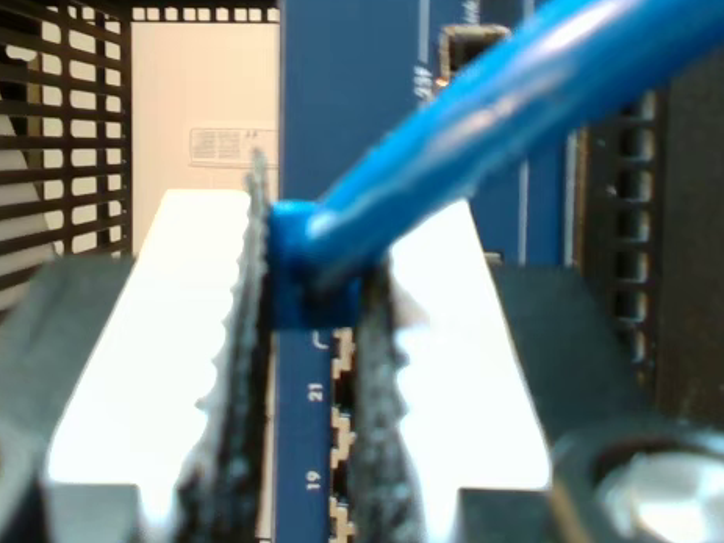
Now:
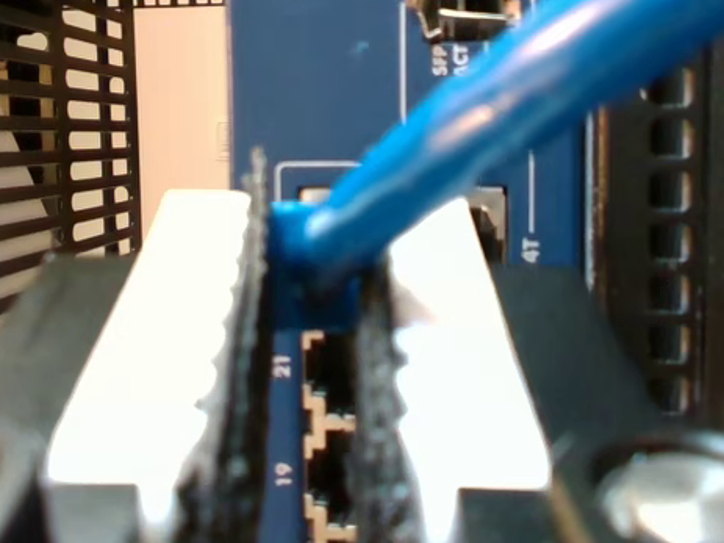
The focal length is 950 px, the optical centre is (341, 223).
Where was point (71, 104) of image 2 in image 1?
[74, 122]
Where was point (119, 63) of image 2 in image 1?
[117, 83]
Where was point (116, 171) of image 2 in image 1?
[111, 186]
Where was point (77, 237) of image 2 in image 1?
[75, 249]
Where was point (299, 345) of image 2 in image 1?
[329, 373]
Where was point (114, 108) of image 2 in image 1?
[111, 126]
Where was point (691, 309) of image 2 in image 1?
[644, 352]
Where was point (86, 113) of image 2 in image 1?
[87, 131]
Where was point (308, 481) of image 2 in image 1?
[333, 486]
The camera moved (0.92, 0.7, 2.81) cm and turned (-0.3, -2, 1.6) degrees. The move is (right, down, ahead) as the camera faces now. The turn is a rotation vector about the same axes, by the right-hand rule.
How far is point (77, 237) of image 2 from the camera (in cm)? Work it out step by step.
Match in image 1: (75, 249)
Lens distortion: small
Without the rotation = (75, 249) rotated by (0.3, 2, -1.6) degrees = (111, 251)
Parallax in x = 111 − 77 = 34 px
Pixels from centre = 111 − 341 = -230 px
Depth = (focal length × move right − pixels from centre × move ahead) / parallax = (950 × 0.92 − (-230) × 2.81) / 34 = (874 − (-646.3)) / 34 = 1520.3 / 34 = 44.7 cm
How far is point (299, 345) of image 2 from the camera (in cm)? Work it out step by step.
Match in image 1: (329, 373)
Lens distortion: small
Without the rotation = (329, 373) rotated by (0.3, 2, -1.6) degrees = (366, 368)
Parallax in x = 366 − 299 = 67 px
Pixels from centre = 366 − 341 = 25 px
Depth = (focal length × move right − pixels from centre × move ahead) / parallax = (950 × 0.92 − 25 × 2.81) / 67 = (874 − 70.25) / 67 = 803.75 / 67 = 12.0 cm
